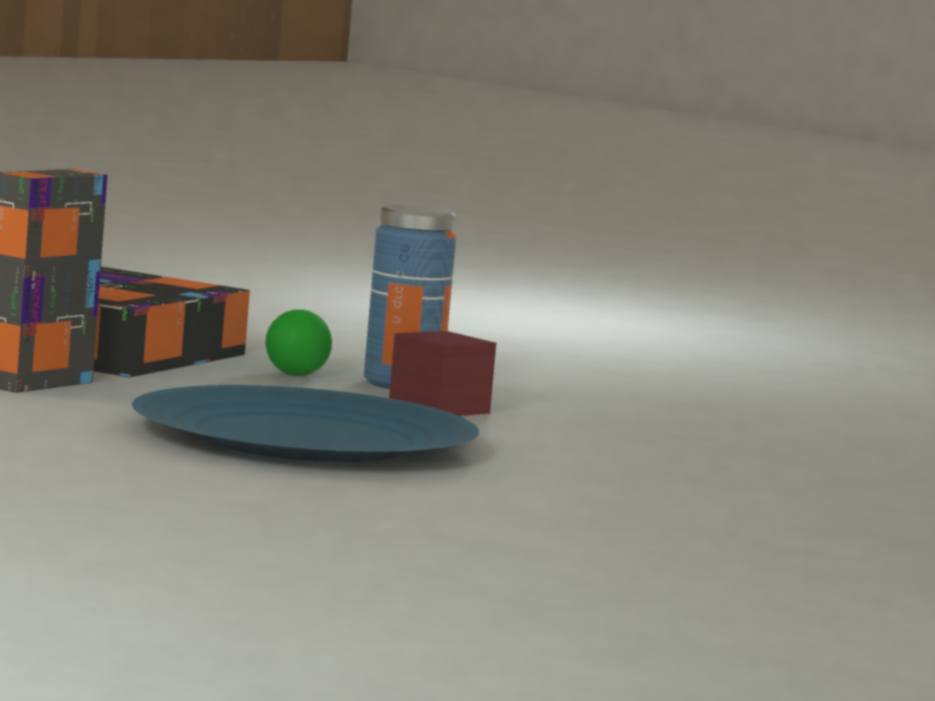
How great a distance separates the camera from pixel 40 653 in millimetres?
1851

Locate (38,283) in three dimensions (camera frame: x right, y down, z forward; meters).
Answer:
(-0.338, -0.053, 2.656)

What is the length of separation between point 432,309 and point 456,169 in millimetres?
1963

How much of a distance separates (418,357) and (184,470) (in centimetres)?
37.2

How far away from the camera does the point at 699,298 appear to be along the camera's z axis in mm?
3598

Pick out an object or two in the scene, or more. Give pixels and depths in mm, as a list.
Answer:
- box (49, 277): 2666 mm
- jar (408, 281): 2811 mm

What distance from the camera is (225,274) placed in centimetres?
345.6

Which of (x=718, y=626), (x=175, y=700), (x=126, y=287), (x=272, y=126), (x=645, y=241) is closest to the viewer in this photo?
(x=175, y=700)

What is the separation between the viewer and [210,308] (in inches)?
113.29

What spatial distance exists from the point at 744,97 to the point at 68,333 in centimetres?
355.2

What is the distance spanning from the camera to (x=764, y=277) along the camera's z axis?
151.23 inches

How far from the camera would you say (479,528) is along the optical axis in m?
2.294

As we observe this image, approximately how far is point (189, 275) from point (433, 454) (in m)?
0.921

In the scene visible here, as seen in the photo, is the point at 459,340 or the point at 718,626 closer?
the point at 718,626

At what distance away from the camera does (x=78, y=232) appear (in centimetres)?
268.7

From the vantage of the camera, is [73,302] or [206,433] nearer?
[206,433]

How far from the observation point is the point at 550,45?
21.066 feet

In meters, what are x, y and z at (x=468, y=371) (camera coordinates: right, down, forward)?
(0.001, 0.017, 2.731)
